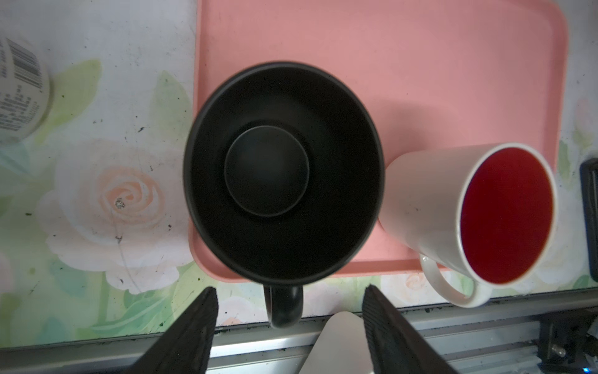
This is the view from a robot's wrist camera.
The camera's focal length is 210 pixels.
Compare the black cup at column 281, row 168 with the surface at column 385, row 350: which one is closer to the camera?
the surface at column 385, row 350
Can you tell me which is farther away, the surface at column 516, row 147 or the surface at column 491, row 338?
the surface at column 491, row 338
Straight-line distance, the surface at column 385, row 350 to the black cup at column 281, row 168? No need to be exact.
~12cm
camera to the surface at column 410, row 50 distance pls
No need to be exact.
~20cm
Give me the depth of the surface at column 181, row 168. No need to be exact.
~16cm
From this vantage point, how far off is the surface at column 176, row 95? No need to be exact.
~16cm
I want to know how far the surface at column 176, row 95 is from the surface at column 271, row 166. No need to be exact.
~9cm
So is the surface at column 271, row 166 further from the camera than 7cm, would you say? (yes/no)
yes
